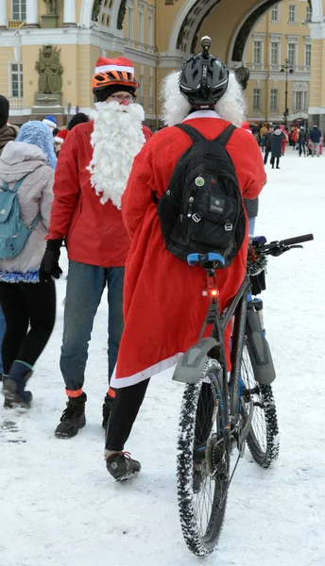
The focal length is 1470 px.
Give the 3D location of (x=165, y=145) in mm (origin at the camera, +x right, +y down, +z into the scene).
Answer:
(12, -509, 5436)

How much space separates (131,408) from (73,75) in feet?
201

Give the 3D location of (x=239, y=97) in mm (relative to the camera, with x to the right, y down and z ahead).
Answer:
(301, -727, 5752)

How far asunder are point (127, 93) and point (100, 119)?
7.6 inches

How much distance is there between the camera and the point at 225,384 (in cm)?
543

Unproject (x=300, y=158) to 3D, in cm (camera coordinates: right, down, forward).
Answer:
(552, -496, 5860)

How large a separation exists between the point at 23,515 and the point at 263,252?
4.92 feet

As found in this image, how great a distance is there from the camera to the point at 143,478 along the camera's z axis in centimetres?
649

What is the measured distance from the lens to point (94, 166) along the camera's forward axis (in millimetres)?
7055

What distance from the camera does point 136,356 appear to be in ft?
18.8

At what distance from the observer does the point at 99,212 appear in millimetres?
7095

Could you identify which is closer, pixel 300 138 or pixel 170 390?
pixel 170 390

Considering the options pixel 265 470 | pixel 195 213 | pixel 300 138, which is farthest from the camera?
pixel 300 138

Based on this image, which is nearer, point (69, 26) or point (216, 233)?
point (216, 233)

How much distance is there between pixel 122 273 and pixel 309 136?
5687 cm

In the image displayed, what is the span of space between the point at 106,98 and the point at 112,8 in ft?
210

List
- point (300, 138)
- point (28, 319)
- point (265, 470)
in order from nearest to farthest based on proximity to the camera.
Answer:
point (265, 470) < point (28, 319) < point (300, 138)

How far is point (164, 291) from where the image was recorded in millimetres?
5558

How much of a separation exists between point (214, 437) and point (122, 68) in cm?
227

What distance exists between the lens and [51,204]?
792 cm

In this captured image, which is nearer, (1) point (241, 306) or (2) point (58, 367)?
(1) point (241, 306)

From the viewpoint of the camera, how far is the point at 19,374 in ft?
26.4

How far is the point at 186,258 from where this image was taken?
5393 millimetres
